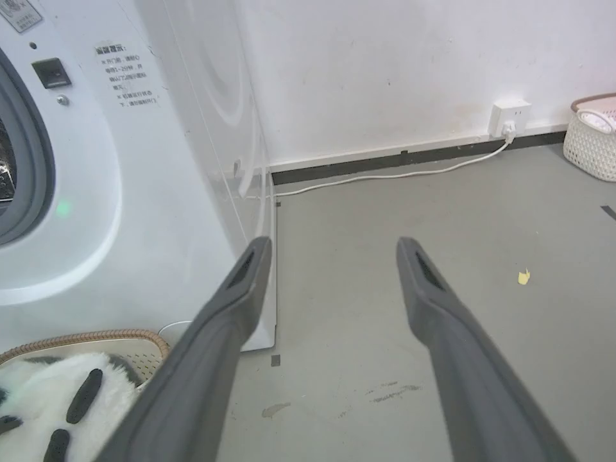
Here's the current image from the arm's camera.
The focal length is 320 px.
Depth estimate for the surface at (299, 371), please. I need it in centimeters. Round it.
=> Somewhere near 54 cm.
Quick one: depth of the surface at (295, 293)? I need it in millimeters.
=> Looks like 657 mm.
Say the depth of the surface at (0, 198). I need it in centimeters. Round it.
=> It's roughly 42 cm from the lens.
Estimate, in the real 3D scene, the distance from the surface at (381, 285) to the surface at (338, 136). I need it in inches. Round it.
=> The distance is about 16 in.
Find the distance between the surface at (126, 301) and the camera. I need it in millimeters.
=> I'd estimate 431 mm.
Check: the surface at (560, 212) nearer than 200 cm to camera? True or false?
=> True.
